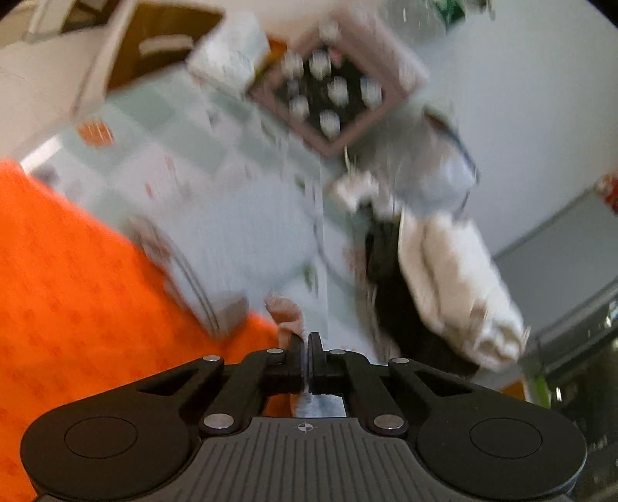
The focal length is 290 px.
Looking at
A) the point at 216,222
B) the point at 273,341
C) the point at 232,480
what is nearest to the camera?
the point at 232,480

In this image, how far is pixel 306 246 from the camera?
14.19 inches

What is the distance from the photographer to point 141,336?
0.582 ft

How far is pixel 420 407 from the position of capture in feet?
0.221

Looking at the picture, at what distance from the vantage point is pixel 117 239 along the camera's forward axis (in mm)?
197

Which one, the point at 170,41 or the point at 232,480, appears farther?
the point at 170,41

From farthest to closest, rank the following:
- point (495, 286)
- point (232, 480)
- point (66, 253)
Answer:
point (495, 286) → point (66, 253) → point (232, 480)

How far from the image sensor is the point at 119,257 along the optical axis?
192 millimetres

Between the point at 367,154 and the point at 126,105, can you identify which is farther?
the point at 367,154

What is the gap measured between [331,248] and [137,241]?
308 mm

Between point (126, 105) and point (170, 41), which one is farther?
point (170, 41)

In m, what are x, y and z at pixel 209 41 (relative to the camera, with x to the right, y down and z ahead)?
(-0.198, -0.469, 0.435)

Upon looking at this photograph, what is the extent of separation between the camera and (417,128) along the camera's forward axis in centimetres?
63.3

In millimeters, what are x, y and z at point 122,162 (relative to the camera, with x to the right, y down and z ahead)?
(-184, -107, 234)

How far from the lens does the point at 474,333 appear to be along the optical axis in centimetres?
31.9

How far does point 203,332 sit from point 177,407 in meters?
0.167

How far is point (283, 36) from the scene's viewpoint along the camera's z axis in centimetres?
60.2

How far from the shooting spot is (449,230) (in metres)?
0.441

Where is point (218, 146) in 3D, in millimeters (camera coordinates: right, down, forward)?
(-125, -177, 380)

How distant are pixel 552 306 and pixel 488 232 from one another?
1.518 feet

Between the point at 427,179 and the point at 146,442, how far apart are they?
664 millimetres

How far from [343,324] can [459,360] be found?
8.19 inches

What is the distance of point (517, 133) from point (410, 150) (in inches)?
22.51
